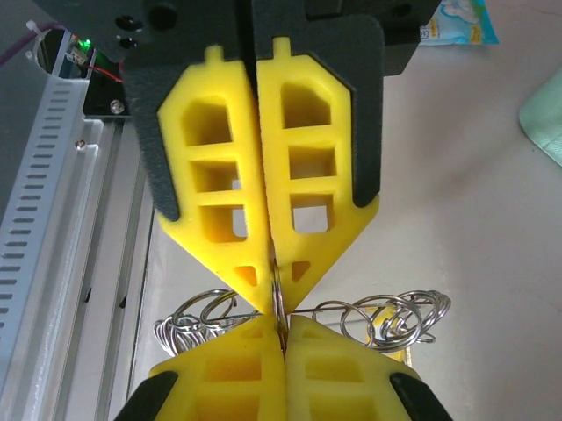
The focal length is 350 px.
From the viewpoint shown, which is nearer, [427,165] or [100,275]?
[100,275]

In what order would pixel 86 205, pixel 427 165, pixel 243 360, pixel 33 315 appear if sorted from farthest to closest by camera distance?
pixel 427 165
pixel 86 205
pixel 33 315
pixel 243 360

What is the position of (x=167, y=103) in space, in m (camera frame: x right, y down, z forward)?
(-0.025, -0.023, 0.075)

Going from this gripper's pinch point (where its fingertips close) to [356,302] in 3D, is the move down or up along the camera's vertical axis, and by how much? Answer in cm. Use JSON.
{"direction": "down", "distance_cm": 4.0}

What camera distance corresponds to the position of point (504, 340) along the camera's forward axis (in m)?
0.27

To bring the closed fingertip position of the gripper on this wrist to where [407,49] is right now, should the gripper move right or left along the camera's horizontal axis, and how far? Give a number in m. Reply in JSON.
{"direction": "right", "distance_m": 0.039}

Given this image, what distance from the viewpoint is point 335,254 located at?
8.4 cm

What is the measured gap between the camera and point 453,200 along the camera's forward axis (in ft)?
1.05

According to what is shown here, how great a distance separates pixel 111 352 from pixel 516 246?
0.35 meters

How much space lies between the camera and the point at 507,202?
0.32 m

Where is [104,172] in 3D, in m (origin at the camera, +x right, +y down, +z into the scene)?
(-0.164, -0.036, 0.321)

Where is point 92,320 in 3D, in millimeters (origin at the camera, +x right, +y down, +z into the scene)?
(-148, 87, 271)

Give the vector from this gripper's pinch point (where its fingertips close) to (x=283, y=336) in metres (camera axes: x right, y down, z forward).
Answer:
(0.000, -0.005, -0.015)

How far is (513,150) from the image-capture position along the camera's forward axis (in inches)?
13.52

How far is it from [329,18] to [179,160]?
0.04 meters

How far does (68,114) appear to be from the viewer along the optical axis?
1.130 feet

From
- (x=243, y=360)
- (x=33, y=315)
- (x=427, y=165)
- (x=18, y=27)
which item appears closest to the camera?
(x=243, y=360)

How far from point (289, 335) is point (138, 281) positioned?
0.24 m

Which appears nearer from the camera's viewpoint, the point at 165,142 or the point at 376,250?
the point at 165,142

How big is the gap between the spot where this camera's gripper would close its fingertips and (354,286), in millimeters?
204

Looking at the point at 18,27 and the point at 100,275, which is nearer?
the point at 100,275

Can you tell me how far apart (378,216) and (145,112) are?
0.27m

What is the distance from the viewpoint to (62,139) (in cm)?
33.3

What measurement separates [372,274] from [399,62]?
208 millimetres

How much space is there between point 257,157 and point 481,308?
0.926 ft

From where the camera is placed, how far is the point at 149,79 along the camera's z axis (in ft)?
0.24

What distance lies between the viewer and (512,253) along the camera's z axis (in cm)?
30.2
